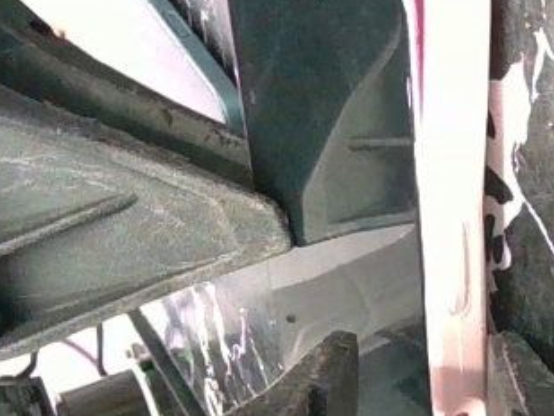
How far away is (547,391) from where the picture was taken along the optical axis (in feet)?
0.332

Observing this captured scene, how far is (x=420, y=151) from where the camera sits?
0.421 feet

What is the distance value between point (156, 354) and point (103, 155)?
38.6 centimetres

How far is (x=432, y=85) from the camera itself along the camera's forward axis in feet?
0.410

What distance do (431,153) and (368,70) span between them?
20 millimetres

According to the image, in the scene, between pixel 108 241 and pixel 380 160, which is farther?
pixel 108 241

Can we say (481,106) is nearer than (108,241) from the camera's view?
Yes

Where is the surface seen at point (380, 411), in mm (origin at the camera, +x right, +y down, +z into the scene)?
(23, 45, 169)

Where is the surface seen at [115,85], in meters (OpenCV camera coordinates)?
(-0.038, -0.030, 0.206)

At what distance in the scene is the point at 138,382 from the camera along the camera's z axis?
1.747 feet

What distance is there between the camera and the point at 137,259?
0.189 meters

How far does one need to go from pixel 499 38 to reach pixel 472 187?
25 mm

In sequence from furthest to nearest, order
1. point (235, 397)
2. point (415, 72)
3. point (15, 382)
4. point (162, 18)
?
point (15, 382) > point (235, 397) > point (162, 18) > point (415, 72)

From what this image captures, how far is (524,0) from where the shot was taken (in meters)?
0.118

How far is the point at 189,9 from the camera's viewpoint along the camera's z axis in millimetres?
280

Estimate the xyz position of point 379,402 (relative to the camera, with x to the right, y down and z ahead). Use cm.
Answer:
(2.2, 4.3, 16.8)

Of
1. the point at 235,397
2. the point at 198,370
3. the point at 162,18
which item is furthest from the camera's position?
the point at 198,370

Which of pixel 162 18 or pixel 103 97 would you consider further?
pixel 162 18

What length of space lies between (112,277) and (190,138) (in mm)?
38

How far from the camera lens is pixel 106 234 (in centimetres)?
18.9

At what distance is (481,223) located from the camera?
0.133 meters

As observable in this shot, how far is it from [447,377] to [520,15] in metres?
0.066
